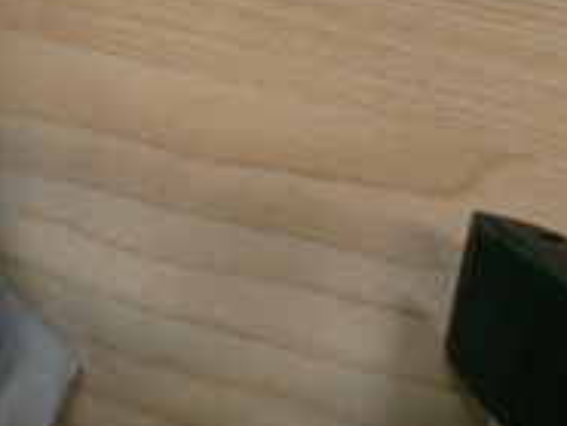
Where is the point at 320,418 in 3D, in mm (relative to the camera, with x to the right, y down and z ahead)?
(5, 33, 108)

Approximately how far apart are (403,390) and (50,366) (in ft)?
0.188

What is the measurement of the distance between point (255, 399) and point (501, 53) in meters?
0.087

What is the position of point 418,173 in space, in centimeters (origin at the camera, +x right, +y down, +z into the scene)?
(2.4, -0.7, 12.9)

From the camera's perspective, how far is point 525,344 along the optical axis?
0.274 ft

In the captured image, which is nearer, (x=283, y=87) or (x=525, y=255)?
(x=525, y=255)

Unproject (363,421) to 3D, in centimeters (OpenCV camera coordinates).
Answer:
(1.2, 3.3, 10.9)

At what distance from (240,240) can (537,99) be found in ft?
0.216

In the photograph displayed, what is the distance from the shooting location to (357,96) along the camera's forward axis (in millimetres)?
136

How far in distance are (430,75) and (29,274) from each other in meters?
0.088

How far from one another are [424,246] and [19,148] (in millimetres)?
77

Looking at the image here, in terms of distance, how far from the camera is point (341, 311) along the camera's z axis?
0.377 feet

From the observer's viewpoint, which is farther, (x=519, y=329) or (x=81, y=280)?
(x=81, y=280)

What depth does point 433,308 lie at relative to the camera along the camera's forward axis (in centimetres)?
11.7

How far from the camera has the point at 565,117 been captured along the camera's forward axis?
0.459ft

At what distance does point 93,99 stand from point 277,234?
0.046 m

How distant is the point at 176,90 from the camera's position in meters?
0.132

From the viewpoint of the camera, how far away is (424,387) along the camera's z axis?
0.370ft

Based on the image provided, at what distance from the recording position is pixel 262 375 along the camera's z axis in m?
0.109

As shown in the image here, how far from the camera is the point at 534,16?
0.153 metres
